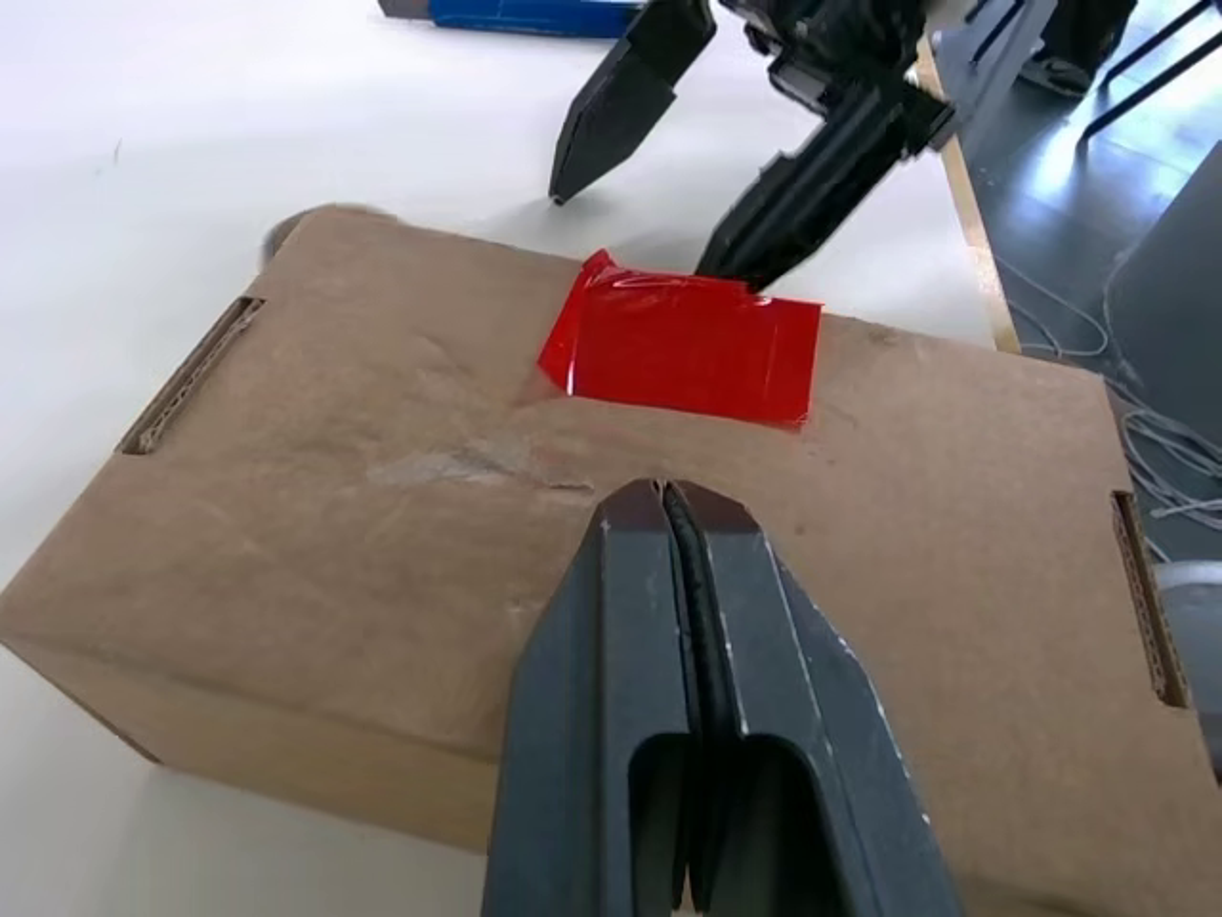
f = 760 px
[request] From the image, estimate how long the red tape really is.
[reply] ~44 mm.
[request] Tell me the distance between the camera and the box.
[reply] ~95 mm.
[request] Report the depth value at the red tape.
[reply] ~127 mm.
